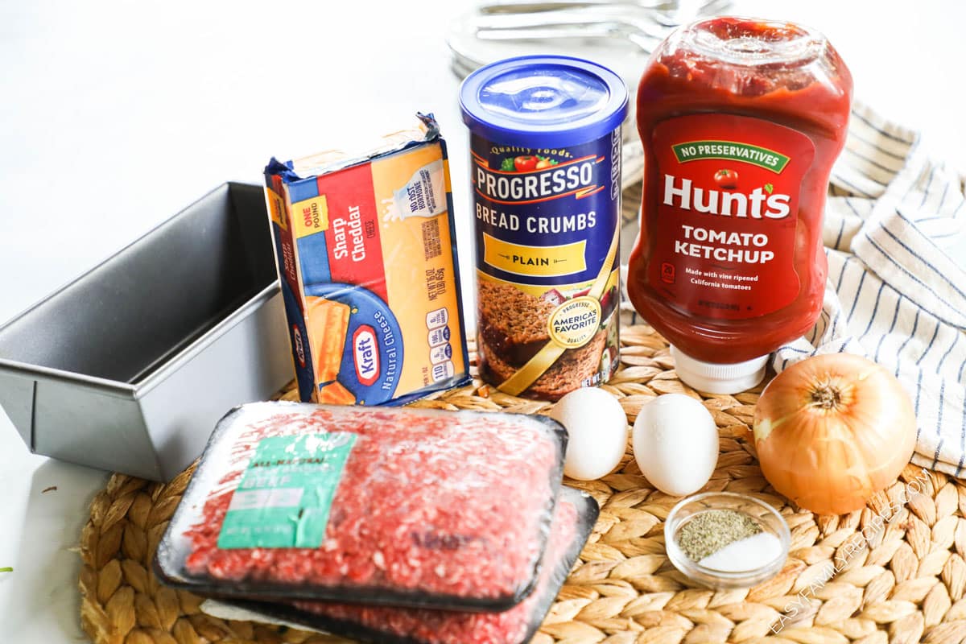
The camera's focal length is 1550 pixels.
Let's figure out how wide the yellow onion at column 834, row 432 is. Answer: Something like 8 centimetres.
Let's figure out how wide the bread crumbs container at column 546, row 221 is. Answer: Something like 8 centimetres.
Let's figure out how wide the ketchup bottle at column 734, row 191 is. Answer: Something like 10 centimetres.
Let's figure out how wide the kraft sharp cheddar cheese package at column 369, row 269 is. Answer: Something like 9 centimetres.
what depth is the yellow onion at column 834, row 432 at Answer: I'd estimate 78 centimetres.
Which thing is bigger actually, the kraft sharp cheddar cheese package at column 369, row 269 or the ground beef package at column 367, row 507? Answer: my pick is the ground beef package
